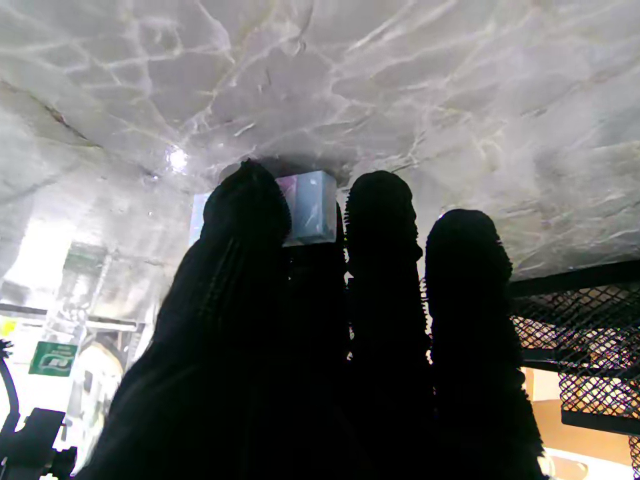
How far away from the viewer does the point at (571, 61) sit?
about 6.6cm
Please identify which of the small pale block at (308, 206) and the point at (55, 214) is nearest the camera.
the small pale block at (308, 206)
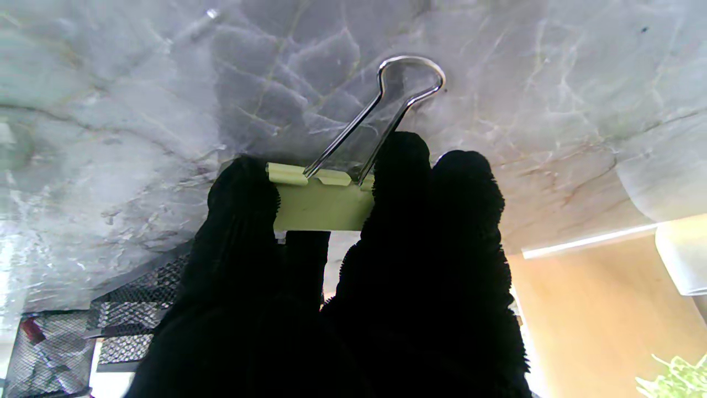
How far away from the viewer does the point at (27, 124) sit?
about 8.2cm
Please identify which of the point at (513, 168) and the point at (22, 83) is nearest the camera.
the point at (22, 83)
